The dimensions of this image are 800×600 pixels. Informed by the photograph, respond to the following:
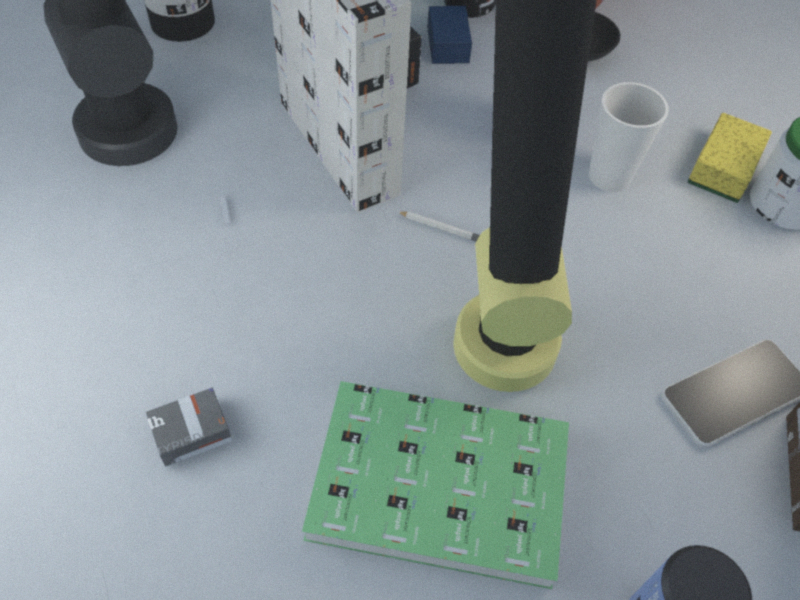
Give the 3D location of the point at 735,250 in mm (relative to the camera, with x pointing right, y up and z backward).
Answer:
(382, 56, -942)

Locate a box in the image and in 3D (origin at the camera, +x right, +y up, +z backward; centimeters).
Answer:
(188,426), at (-19.5, -11.7, -76.3)

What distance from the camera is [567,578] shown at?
2.370ft

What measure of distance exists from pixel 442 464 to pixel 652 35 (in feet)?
2.406

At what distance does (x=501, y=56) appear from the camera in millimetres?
533

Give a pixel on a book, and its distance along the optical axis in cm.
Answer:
(441, 485), 74.1 cm

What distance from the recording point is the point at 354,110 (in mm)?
830

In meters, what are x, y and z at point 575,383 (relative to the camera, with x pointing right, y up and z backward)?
(0.177, -0.084, -0.835)

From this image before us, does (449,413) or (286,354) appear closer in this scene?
(449,413)

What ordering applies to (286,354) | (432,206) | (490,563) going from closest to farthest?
(490,563), (286,354), (432,206)

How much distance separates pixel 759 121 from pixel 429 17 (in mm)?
453

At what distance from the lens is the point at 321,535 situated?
71.7 centimetres

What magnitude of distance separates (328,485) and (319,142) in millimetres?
425

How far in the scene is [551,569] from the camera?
701 mm

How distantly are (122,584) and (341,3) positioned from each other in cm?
54.6

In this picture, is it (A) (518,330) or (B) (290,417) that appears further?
(B) (290,417)

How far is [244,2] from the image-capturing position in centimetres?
116.9

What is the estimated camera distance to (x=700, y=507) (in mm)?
764

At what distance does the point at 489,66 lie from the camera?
1110 mm
